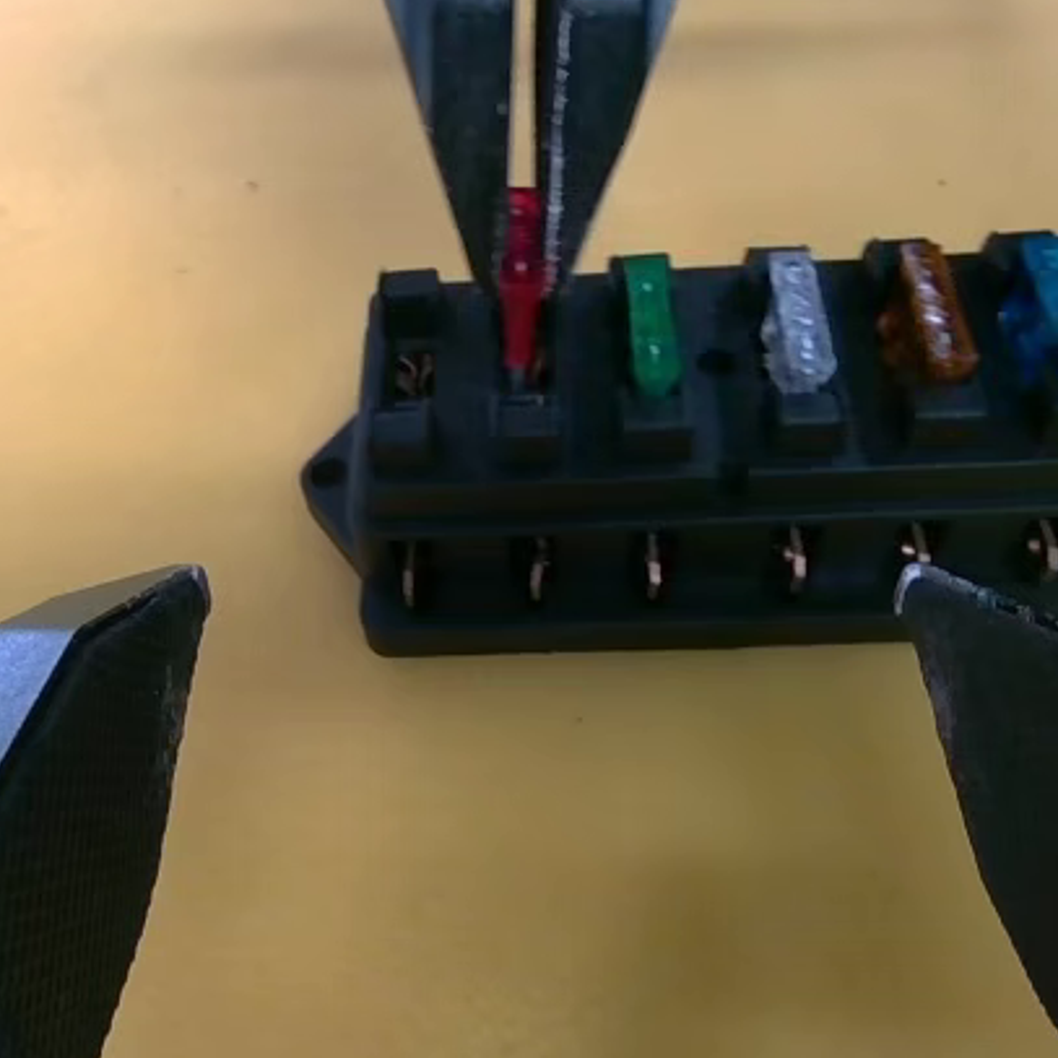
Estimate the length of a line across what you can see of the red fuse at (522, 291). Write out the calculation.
Actual size ≈ 2.2 cm
Opposite edges: (522, 188), (522, 373)
Size in the image = 373 - 188 = 185 px
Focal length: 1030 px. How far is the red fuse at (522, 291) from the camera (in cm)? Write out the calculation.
Depth = focal length * actual size / size in the image = 1030 * 2.2 / 185 = 12.2 cm
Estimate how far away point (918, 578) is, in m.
0.103
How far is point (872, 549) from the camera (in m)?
0.132
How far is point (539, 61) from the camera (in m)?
0.106
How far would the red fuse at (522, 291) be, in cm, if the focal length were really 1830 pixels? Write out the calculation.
Depth = focal length * actual size / size in the image = 1830 * 2.2 / 185 = 21.8 cm
